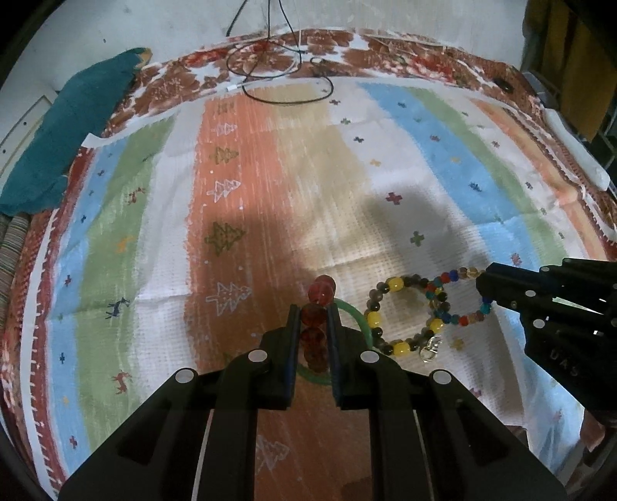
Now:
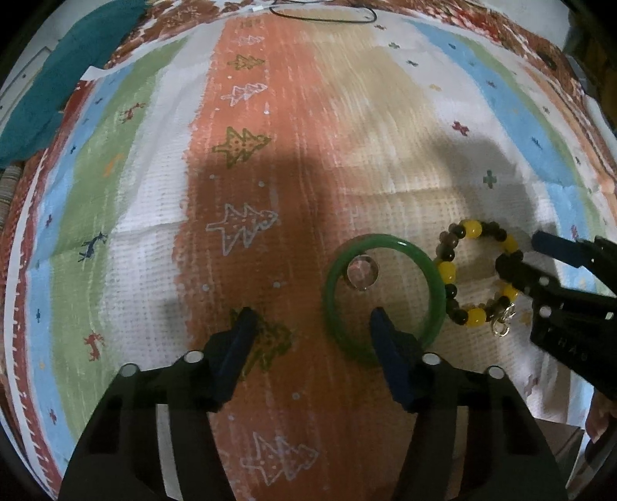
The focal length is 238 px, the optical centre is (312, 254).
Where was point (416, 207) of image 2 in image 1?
[349, 275]
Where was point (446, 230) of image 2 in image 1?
[375, 288]
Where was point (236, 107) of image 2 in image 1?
[218, 203]
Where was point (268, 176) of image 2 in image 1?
[244, 262]
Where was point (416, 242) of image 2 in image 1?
[350, 300]
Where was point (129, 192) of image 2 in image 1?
[144, 269]
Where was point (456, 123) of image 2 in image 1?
[390, 194]
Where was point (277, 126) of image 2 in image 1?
[248, 220]
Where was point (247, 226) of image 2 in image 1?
[232, 297]
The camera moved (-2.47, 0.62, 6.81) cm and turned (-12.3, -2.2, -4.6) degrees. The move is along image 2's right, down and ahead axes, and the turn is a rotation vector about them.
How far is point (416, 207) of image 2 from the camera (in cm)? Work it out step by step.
Same point in image 1: (349, 275)
Lens distortion: too large to triangulate
Depth by eye: about 13.9 cm
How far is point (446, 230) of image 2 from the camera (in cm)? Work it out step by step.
Same point in image 1: (375, 288)
Lens distortion: too large to triangulate
Depth by eye: about 13.5 cm
